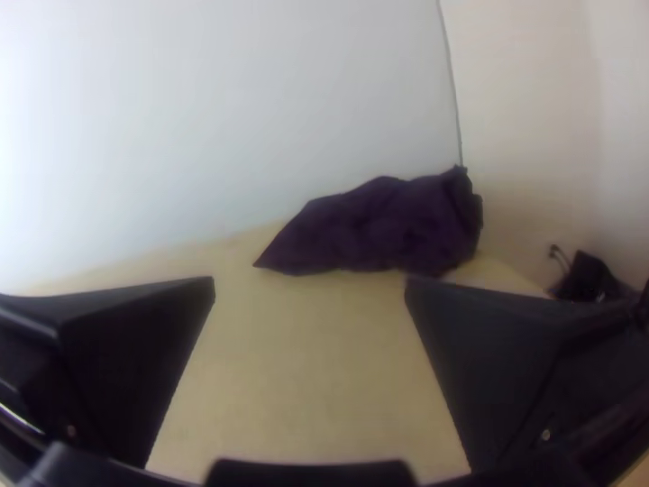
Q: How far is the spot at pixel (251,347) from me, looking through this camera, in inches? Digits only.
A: 11.4
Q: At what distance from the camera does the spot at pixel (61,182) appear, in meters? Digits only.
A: 0.505
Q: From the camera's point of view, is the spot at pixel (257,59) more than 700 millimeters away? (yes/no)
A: no
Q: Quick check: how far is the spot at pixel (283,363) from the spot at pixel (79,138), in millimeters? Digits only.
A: 628
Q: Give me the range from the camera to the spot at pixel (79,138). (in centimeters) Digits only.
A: 48.5
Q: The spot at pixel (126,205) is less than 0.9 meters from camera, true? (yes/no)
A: yes
